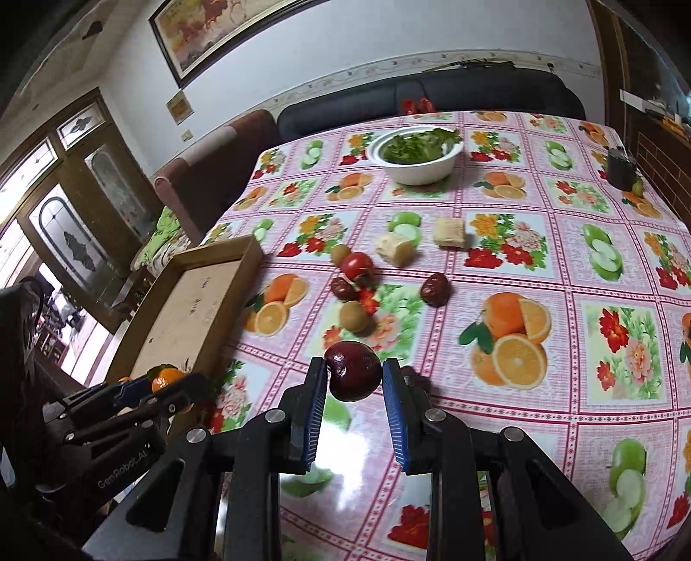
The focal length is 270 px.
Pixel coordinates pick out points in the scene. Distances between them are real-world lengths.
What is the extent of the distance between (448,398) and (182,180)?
1.478 m

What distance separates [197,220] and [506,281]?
147.7 cm

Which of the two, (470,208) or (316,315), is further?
(470,208)

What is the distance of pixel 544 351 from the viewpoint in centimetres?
16.5

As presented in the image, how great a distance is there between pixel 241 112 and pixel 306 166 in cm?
179.1

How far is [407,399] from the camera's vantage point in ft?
0.269

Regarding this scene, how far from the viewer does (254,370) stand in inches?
9.50

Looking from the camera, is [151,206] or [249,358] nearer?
[249,358]

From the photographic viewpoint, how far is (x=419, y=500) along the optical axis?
0.130 m

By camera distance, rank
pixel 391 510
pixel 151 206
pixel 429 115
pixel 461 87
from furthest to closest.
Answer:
pixel 151 206, pixel 461 87, pixel 429 115, pixel 391 510

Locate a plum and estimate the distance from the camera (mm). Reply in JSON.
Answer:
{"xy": [353, 376], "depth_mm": 117}

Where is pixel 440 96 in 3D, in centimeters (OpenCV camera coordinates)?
(44.0, -100.8, 99.6)

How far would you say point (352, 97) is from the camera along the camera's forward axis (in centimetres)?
119.8

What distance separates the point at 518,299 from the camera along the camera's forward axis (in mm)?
201

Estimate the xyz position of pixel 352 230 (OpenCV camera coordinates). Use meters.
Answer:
(0.000, -0.087, 0.337)

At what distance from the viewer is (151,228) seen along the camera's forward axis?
8.380ft

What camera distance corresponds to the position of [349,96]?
120.8 cm

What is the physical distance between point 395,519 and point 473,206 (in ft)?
1.088
